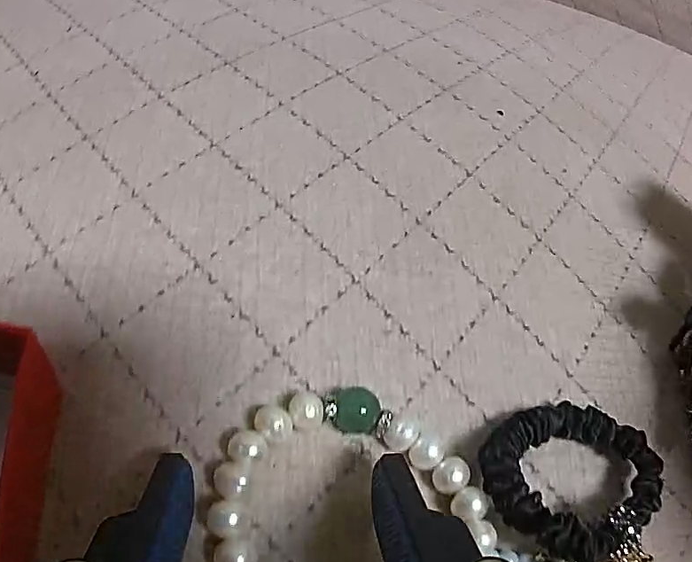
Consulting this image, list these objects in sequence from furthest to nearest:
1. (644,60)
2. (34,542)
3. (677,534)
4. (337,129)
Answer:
(644,60)
(337,129)
(677,534)
(34,542)

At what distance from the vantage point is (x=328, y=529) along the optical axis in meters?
0.119

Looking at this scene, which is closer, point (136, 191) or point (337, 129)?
point (136, 191)

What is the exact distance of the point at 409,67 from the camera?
9.18 inches

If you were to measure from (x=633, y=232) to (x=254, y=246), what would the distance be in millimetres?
153

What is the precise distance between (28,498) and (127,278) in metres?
0.069

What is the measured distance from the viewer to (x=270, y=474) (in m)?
0.124

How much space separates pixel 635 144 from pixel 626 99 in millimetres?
45

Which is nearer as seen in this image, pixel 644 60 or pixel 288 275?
pixel 288 275

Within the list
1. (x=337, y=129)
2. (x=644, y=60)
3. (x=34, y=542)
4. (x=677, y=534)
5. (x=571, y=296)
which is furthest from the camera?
(x=644, y=60)

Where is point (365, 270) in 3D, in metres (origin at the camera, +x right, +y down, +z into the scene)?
(0.006, -0.003, 0.164)

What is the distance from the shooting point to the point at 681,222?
0.218 meters

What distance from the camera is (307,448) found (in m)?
0.129

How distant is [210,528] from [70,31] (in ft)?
0.737

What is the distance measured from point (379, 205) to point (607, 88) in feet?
0.616

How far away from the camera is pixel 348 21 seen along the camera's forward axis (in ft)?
0.819

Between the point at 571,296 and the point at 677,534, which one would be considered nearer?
the point at 677,534

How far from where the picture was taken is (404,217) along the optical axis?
17.9 cm

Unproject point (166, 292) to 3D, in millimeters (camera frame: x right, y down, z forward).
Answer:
(-50, 3, 146)

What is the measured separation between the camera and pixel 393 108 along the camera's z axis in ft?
0.697

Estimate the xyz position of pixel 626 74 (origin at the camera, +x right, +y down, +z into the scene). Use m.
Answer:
(0.178, -0.132, 0.293)

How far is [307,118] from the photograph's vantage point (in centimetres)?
19.8

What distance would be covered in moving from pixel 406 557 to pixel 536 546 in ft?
0.205
